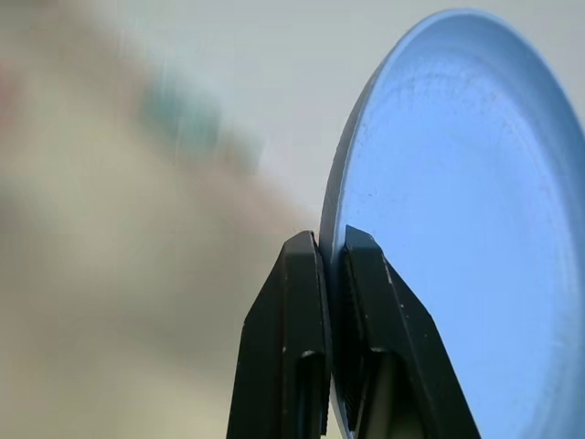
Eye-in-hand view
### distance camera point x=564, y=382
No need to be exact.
It's roughly 17 cm from the lens.

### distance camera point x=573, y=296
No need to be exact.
It's roughly 19 cm from the lens.

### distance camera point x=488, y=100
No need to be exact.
It's roughly 17 cm from the lens.

